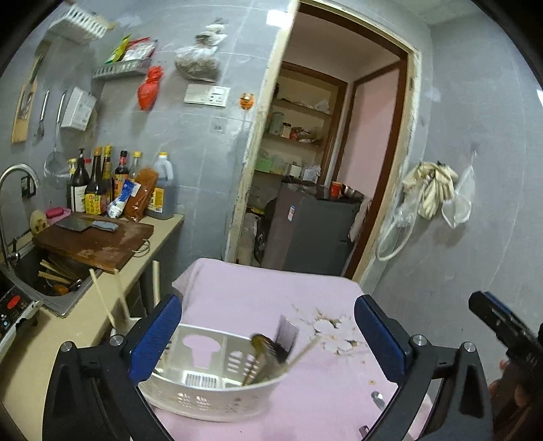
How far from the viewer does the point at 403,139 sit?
0.80 m

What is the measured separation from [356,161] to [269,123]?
0.92 m

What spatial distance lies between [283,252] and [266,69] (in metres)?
1.10

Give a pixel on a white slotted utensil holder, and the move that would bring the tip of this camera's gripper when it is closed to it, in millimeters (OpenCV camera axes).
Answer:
(210, 380), offset (-81, 168, 105)

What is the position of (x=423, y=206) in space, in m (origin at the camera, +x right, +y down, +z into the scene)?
(0.663, -0.128, 0.704)

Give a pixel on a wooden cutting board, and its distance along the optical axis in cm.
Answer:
(95, 237), 43.2 cm

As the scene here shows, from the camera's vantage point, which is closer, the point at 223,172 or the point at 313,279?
the point at 313,279

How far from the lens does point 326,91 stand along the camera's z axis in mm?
1807

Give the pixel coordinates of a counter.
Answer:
(68, 322)

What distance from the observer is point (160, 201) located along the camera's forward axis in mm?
691

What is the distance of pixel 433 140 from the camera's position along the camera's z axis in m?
0.72

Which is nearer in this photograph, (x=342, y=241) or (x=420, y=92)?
(x=420, y=92)

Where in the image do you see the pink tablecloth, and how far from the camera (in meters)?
(258, 292), 0.484 meters

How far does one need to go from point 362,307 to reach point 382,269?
3.661ft

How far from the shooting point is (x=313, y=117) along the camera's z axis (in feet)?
6.34

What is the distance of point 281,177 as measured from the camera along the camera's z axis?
2.06 meters

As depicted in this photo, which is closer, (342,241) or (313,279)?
(313,279)

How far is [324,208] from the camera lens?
49.97 inches

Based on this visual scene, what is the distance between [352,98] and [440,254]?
5.692 ft

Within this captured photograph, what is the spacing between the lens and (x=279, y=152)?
2.05 metres

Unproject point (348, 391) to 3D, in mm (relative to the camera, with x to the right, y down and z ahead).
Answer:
(136, 264, 264)
